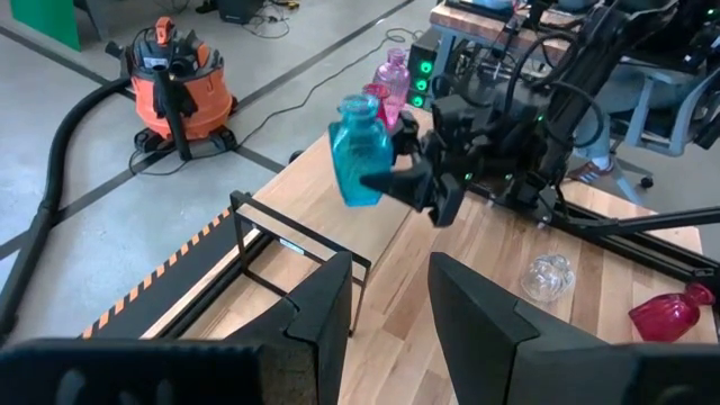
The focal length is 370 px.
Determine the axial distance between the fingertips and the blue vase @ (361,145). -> 11.6 inches.
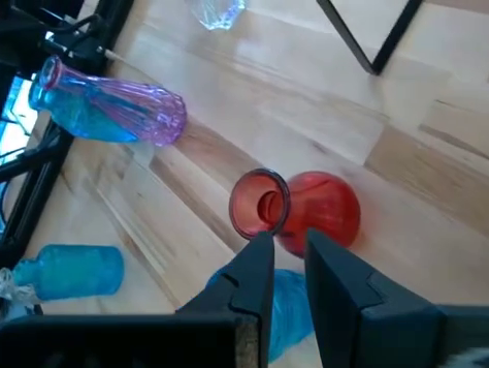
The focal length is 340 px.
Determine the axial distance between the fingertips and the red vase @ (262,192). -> 3.5 inches.
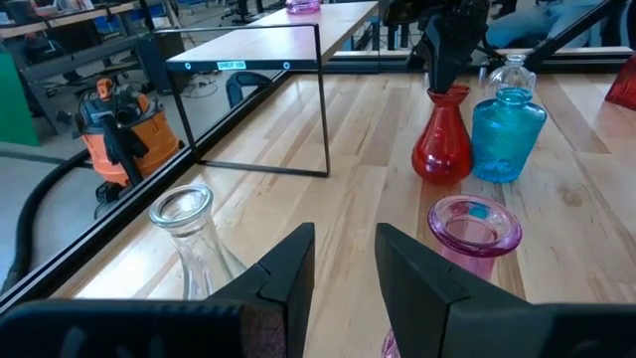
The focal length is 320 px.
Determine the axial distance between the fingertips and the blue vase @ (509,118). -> 9.4 inches.
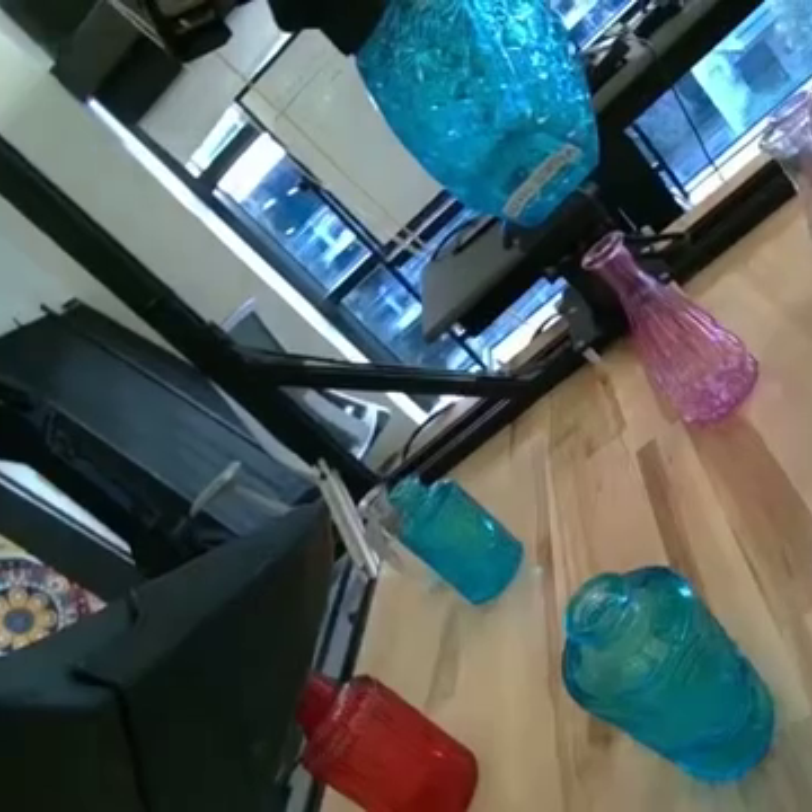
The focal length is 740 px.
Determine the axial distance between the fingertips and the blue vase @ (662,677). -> 5.4 inches.
